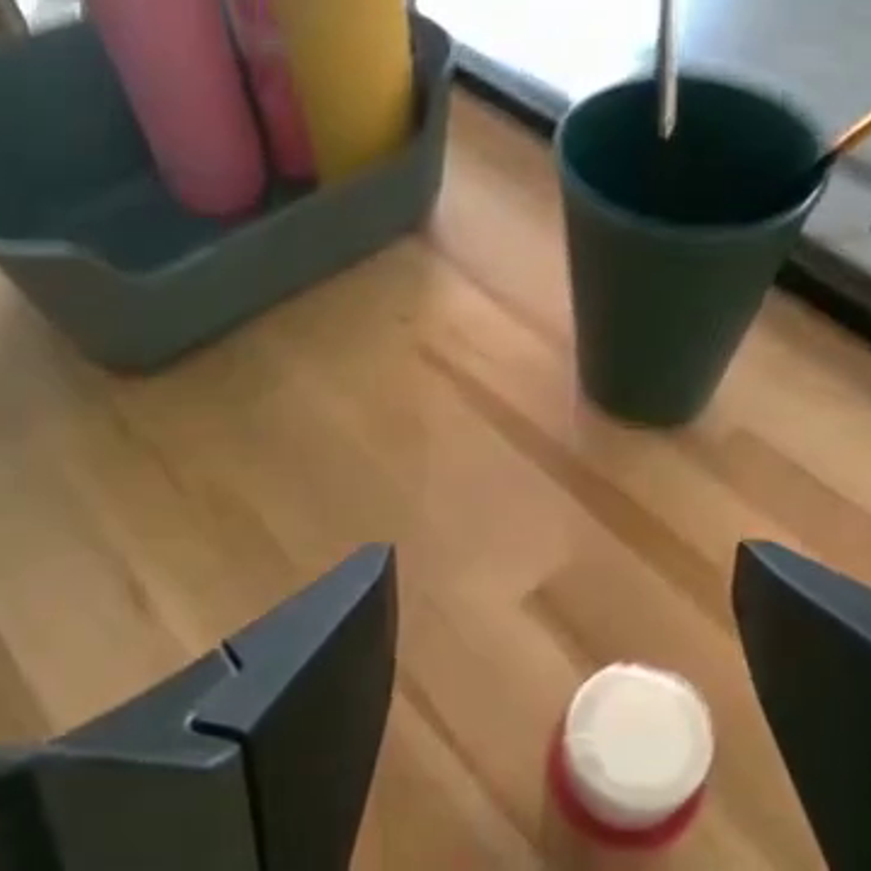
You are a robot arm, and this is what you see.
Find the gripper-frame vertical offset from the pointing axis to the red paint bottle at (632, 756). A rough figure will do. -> 2 in down
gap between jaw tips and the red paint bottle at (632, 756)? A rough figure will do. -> 2 in
